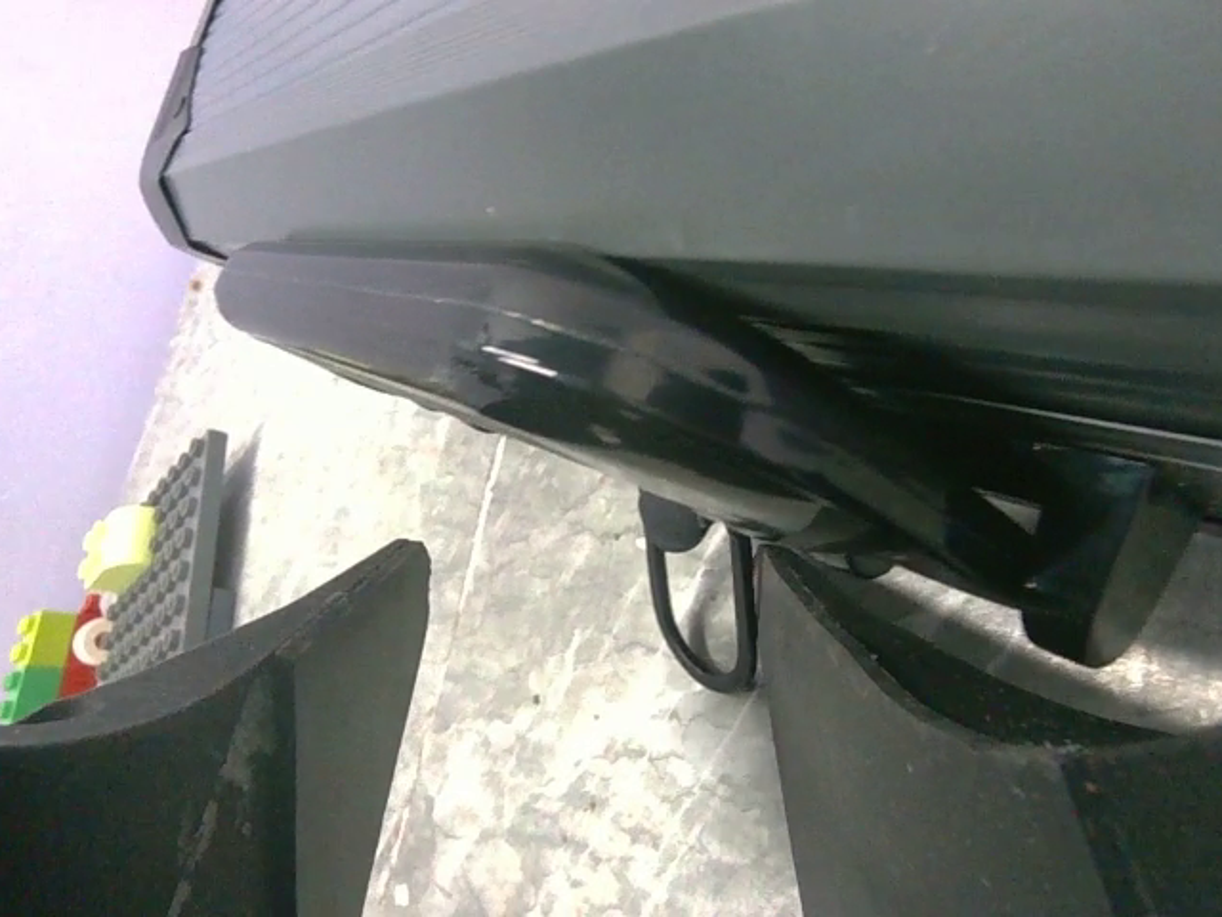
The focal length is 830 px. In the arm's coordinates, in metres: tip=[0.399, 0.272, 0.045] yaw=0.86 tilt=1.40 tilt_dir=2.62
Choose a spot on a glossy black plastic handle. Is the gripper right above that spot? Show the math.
Glossy black plastic handle: at (560, 392)
Where the gripper would land: (711, 593)
Gap right in the picture ≈ 0.066 m, ignoring height (the point only appears left of the landing spot because of the viewpoint)
Gap up in the picture ≈ -0.016 m, ignoring height (the point only appears above the landing spot because of the viewpoint)
Picture right, in the arm's axes = (cos(yaw), sin(yaw)) = (cos(0.86), sin(0.86)) = (0.652, 0.758)
Picture up, in the arm's axes = (-sin(yaw), cos(yaw)) = (-0.758, 0.652)
Move = gap right × picture right + gap up × picture up = 0.066 × (0.652, 0.758) + (-0.016) × (-0.758, 0.652) = (0.055, 0.040) m
Goal = tip + move = (0.399, 0.272) + (0.055, 0.040) = (0.454, 0.312) m
Length of the move = √(0.055² + 0.040²) = 0.068 m
Lined up (within 0.02 m)? 0.068 ≥ 0.02, so no
